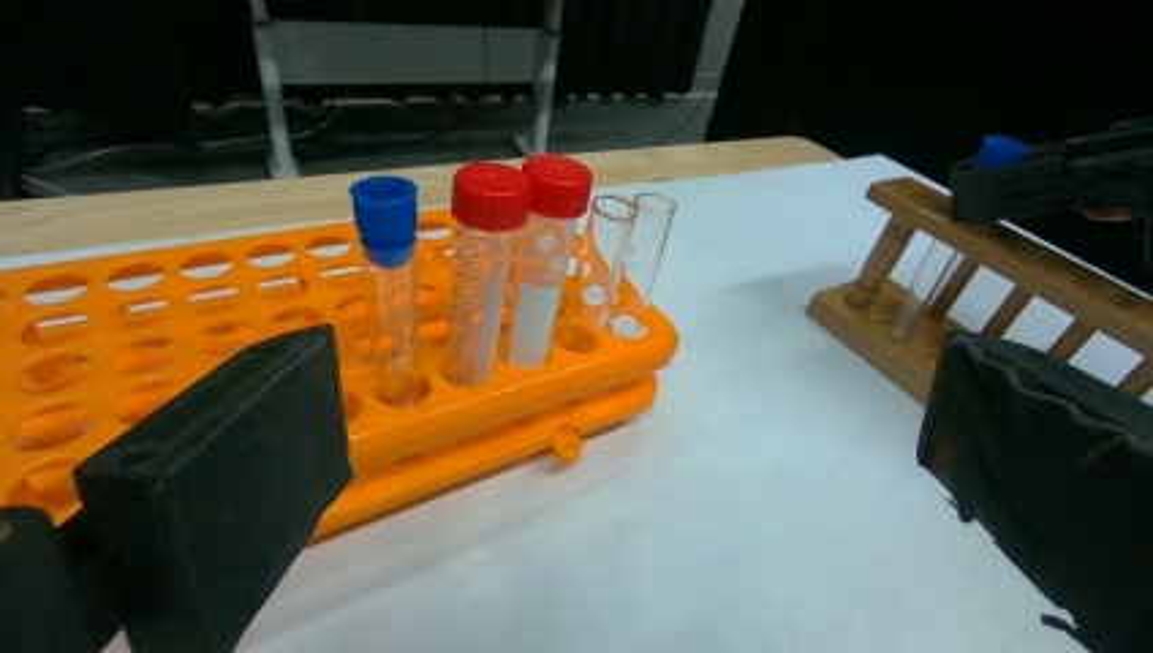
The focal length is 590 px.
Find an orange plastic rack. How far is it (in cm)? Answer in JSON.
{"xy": [121, 322], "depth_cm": 19.6}
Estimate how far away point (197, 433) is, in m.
0.060
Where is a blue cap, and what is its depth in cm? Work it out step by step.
Location: (382, 194)
Endpoints: (384, 178), (384, 265)
Size in the image = 265 - 178 = 87 px
True size ≈ 2.2 cm
Depth = focal length * true size / size in the image = 590 * 2.2 / 87 = 14.9 cm
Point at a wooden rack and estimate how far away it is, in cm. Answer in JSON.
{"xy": [855, 308], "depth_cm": 33.5}
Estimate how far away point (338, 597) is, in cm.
18.4
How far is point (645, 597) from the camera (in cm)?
20.0
